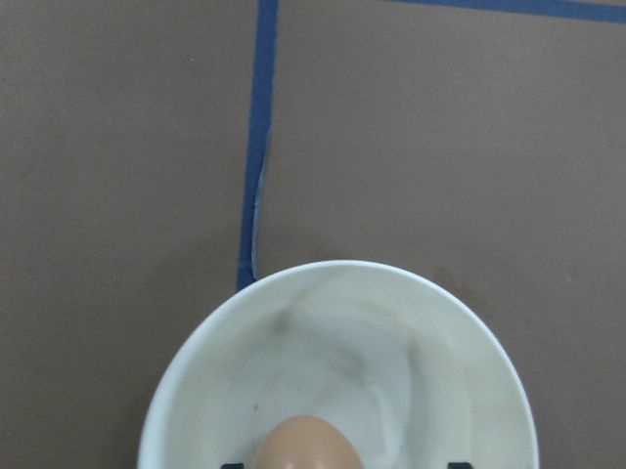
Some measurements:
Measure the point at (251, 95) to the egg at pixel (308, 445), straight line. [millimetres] About 148 millimetres apart.
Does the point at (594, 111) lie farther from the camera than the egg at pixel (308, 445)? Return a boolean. true
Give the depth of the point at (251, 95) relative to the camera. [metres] I'd estimate 0.206 metres.
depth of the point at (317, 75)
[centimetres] About 21.0 centimetres.
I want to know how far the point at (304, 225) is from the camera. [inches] Estimated at 7.7 inches.
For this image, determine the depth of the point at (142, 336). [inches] The point at (142, 336) sits about 7.2 inches away.
